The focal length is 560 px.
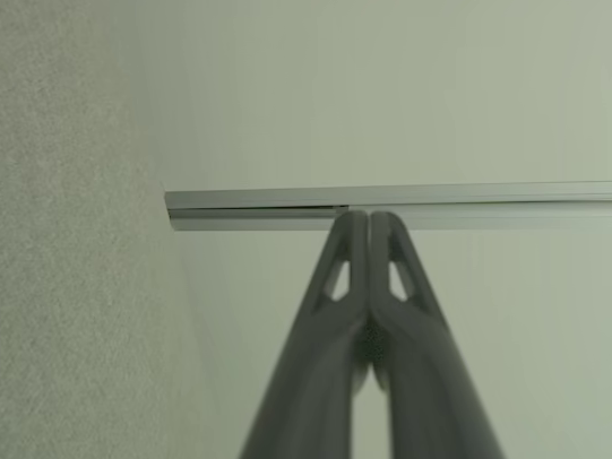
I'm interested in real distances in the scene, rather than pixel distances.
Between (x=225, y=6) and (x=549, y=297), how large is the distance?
23.17 inches

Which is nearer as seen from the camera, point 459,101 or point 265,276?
point 459,101

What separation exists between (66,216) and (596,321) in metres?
0.74

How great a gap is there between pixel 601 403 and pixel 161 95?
79.4cm

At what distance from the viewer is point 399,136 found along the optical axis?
0.69m

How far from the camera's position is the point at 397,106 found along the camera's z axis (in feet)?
2.22

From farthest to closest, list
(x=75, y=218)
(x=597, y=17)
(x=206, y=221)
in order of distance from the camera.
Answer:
(x=206, y=221) → (x=597, y=17) → (x=75, y=218)

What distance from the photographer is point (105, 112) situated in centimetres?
34.2

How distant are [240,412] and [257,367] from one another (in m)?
0.10

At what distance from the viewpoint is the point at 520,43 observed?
24.36 inches

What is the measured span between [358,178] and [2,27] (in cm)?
52.0

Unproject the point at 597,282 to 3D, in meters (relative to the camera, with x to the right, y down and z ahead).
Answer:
(0.417, 0.077, 0.751)

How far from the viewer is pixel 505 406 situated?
865mm

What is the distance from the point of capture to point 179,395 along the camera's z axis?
1.449 feet

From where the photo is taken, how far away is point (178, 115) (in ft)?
2.36

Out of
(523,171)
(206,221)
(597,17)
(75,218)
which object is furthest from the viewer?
(206,221)

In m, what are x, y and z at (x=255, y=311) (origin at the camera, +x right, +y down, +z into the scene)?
(-0.073, 0.121, 0.853)

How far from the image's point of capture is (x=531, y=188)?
2.299 feet

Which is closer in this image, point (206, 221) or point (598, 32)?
point (598, 32)

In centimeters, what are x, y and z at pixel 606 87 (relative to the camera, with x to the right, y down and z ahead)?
(36.8, -17.4, 62.7)

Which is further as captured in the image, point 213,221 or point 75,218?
point 213,221

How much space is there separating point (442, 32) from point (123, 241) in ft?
1.48

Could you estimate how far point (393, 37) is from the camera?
63.8 cm
